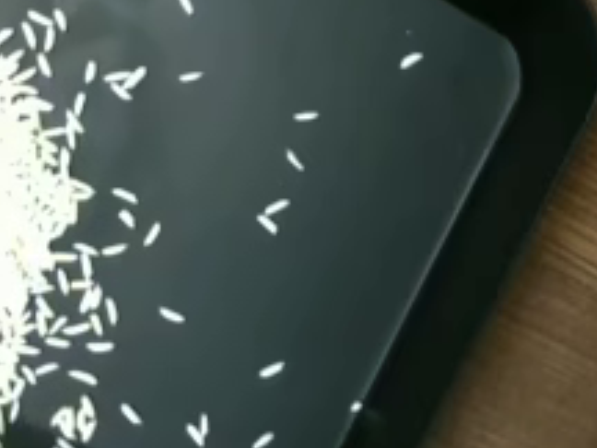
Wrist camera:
Q: Quick one: depth of pixel (172, 114), in inches?
A: 9.4
Q: How far off is pixel (330, 416) from whoever took this picture, in inches?
A: 9.6
Q: Does pixel (291, 424) lie beyond 20 in of the camera?
A: no
Q: So how far away from us is pixel (205, 53) in this picture, in inches?
A: 9.4
Q: please estimate depth for pixel (95, 388)
(in inches)
A: 9.6
Q: What is the direct line distance between pixel (291, 253) and pixel (291, 424), in inches?
A: 1.8
